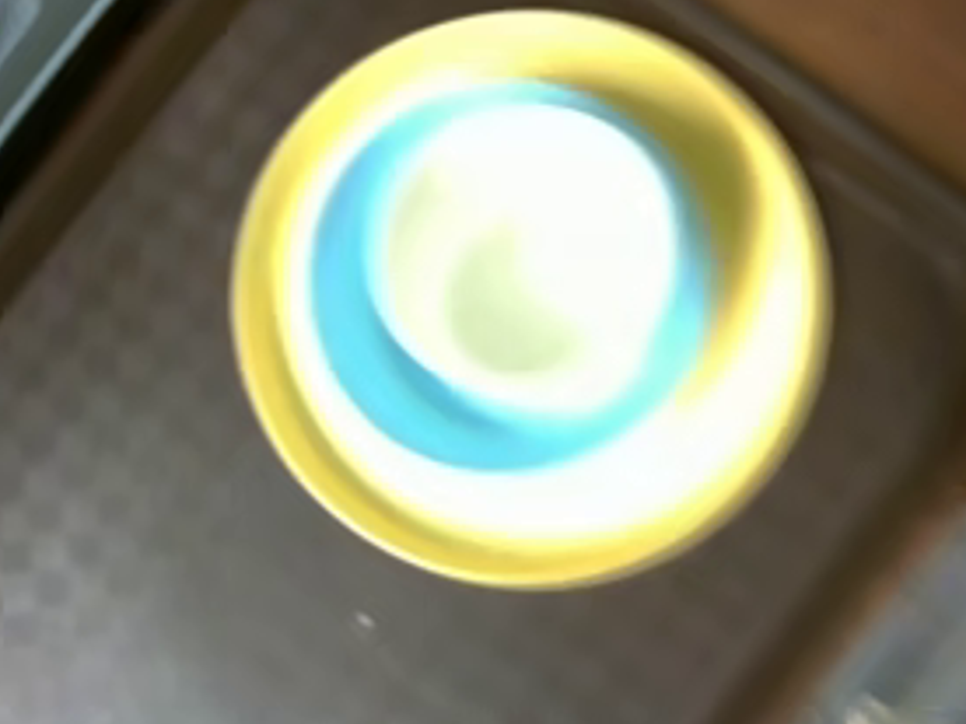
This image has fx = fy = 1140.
Query: Can I get the width of the yellow plate (cm)? Leave out the unit.
Result: 19.5
Query: Camera distance of the yellow plate (cm)? Leave out the unit.
Result: 37.1
